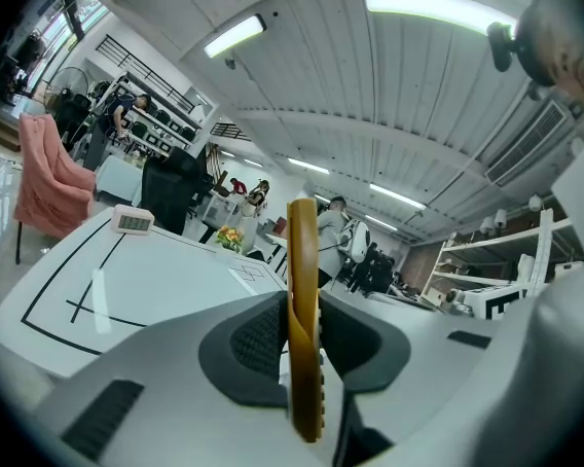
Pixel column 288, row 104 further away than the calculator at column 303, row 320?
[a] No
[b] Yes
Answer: [b] Yes
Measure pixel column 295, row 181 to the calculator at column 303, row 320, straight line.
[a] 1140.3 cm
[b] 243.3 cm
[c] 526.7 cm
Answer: [c] 526.7 cm
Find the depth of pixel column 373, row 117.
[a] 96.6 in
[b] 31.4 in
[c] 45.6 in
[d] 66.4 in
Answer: [d] 66.4 in
